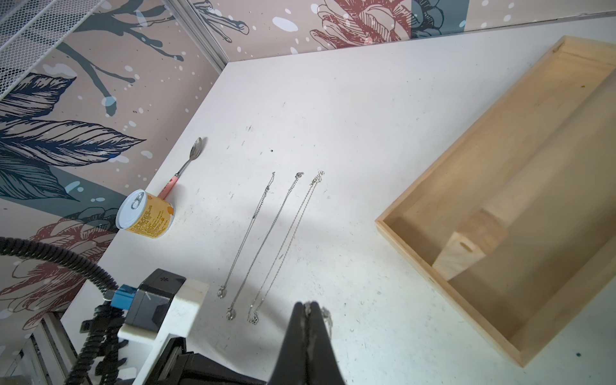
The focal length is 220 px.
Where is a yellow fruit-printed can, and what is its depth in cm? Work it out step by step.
Pixel: (144, 217)
Edges: (121, 204), (168, 227)
Size in pixels = sqrt((168 - 121)^2 + (227 - 204)^2) = 52 px
Actual size ≈ 9.8 cm
Depth = focal length * actual size / size in pixels = 220 * 9.8 / 52 = 41.5 cm
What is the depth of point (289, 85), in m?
0.48
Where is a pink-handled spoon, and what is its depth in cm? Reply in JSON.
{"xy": [195, 150], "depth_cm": 50.4}
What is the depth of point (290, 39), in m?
0.54
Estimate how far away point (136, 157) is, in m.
0.56
